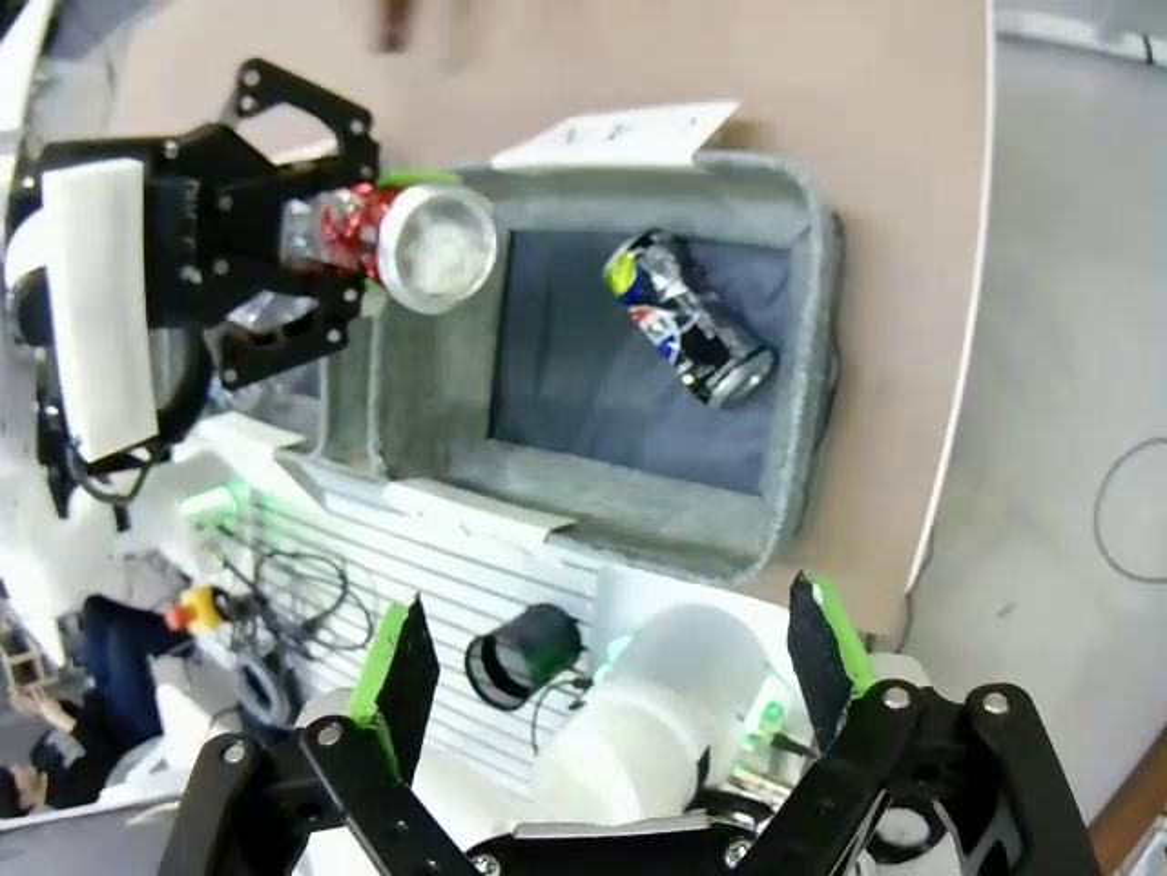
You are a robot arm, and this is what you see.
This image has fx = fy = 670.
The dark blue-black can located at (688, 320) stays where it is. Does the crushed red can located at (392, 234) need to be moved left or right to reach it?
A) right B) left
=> A)
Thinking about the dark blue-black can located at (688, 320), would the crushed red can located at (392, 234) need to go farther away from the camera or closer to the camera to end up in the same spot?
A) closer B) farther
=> B)
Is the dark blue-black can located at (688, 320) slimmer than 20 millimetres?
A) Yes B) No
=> B)
